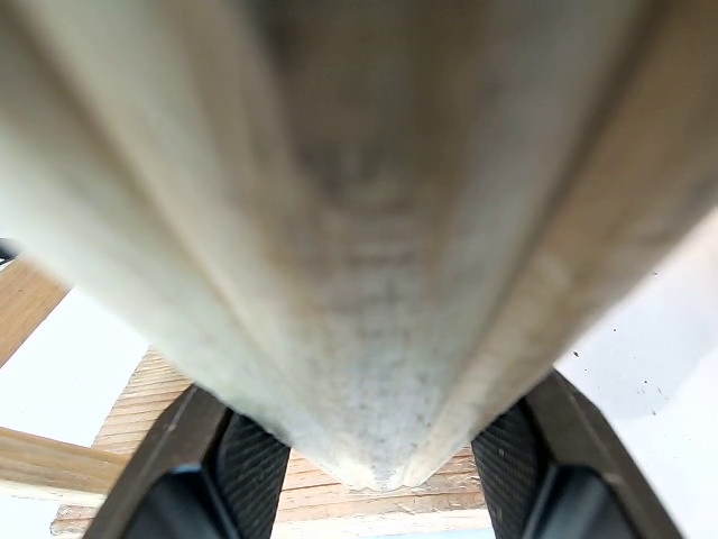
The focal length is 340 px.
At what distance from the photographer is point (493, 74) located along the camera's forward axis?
0.03m

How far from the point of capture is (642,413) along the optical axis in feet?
0.60

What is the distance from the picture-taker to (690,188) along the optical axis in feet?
0.13

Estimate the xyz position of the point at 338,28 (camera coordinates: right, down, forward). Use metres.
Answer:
(-0.002, -0.022, 0.028)

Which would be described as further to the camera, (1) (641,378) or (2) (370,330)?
(1) (641,378)

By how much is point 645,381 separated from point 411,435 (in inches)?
7.89

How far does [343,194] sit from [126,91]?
0.86 inches

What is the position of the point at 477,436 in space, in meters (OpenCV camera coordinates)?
(0.025, 0.033, 0.078)

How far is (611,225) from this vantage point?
0.04 m

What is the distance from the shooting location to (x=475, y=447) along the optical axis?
0.08 m

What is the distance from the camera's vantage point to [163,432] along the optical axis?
0.192 feet

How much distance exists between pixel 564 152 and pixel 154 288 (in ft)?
0.17

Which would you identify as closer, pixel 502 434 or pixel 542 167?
pixel 542 167

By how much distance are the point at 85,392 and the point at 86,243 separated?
0.855 ft

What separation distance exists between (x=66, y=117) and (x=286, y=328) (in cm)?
3.2

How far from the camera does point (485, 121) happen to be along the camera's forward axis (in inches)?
1.27

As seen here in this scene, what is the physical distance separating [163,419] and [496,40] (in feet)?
0.24

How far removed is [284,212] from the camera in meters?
0.04

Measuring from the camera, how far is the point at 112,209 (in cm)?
3.7

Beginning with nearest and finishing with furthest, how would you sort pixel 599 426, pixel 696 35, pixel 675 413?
pixel 696 35, pixel 599 426, pixel 675 413

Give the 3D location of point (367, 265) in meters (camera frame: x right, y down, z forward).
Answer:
(0.000, -0.003, 0.041)

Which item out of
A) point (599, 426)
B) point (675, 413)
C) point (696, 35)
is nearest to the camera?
point (696, 35)

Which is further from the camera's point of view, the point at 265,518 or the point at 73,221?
the point at 265,518
